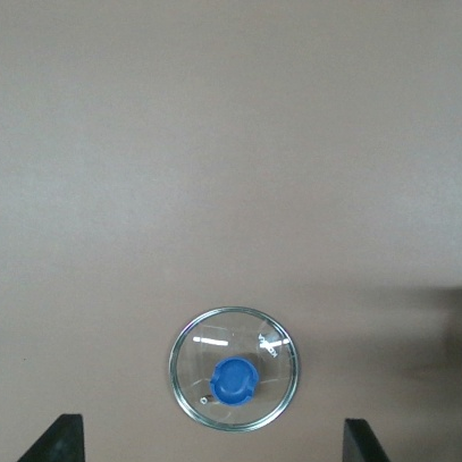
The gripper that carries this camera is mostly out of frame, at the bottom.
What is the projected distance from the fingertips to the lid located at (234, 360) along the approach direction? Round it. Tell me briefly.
36 centimetres more.
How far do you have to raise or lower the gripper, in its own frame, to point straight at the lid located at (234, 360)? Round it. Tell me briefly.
Move the gripper 7 centimetres down.
